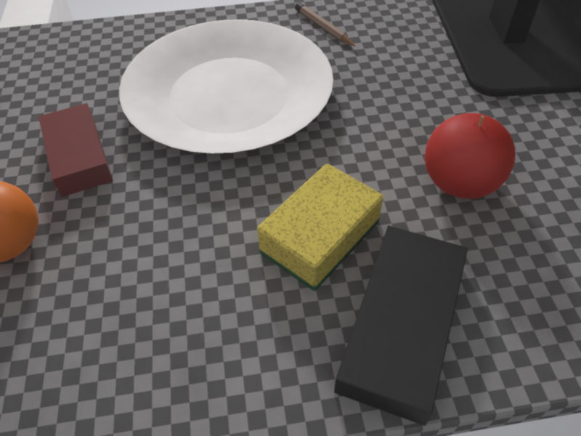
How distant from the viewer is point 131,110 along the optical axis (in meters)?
0.53

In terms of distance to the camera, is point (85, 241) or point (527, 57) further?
point (527, 57)

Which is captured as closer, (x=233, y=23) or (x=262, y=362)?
(x=262, y=362)

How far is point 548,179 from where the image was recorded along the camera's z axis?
1.623 ft

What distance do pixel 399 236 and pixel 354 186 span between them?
0.188 ft

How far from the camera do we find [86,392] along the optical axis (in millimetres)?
377

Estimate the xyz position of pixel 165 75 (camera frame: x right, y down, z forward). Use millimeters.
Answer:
(-139, -157, 589)

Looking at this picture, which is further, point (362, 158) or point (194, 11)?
point (194, 11)

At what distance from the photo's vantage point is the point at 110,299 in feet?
1.39

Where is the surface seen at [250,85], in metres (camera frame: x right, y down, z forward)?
(-0.044, -0.145, 0.583)

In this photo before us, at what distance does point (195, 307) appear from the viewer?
1.371 feet

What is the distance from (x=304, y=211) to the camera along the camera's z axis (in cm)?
42.9

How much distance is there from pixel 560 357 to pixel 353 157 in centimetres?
24.7

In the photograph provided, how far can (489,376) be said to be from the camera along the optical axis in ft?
1.24

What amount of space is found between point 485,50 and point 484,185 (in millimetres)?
240

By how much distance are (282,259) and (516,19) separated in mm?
396

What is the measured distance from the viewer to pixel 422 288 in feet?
1.30
